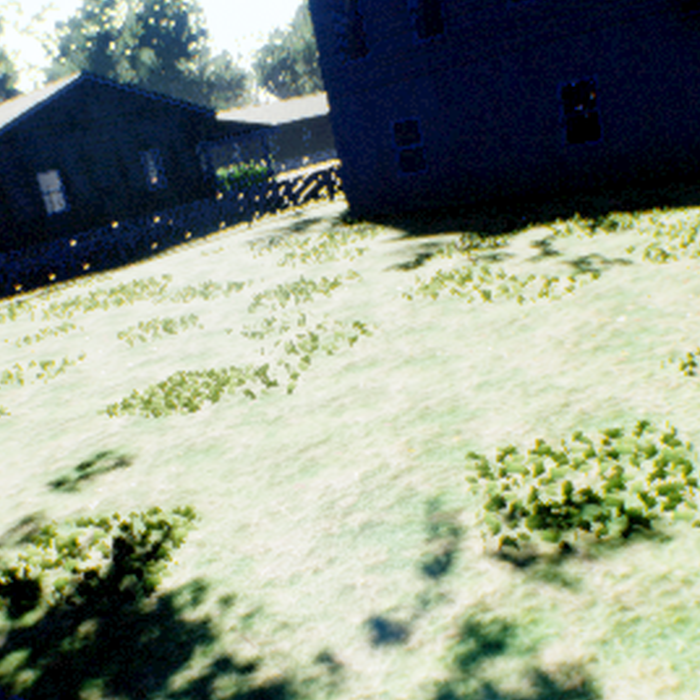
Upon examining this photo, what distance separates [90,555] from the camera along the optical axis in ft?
20.3

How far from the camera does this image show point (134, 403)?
10288mm

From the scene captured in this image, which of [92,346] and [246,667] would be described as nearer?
[246,667]

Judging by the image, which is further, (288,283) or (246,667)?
(288,283)

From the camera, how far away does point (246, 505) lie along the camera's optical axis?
6.57 metres

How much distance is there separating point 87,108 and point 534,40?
60.8ft

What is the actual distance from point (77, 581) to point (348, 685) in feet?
8.50

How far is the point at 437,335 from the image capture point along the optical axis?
1057 cm

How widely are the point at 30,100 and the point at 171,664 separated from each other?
105 ft

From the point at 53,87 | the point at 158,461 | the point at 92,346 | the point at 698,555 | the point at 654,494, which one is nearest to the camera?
the point at 698,555

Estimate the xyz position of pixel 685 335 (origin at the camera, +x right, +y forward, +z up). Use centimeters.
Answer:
(329, 864, 10)

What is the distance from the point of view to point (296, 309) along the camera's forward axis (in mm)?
14088

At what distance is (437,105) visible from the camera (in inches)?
924

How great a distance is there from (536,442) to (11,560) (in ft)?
14.0

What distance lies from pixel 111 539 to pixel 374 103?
2022 centimetres

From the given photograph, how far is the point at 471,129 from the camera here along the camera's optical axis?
23.1 metres

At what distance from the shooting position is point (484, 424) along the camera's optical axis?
7.32 meters

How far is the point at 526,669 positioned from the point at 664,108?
18559 mm

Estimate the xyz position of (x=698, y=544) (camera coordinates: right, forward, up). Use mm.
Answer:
(1964, 4861, -1129)

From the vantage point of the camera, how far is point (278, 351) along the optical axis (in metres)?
11.5

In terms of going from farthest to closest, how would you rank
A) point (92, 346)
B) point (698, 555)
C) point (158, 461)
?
point (92, 346)
point (158, 461)
point (698, 555)

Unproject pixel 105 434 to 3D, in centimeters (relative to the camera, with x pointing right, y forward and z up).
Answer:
(-279, 921, -98)

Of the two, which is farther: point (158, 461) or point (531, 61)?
point (531, 61)
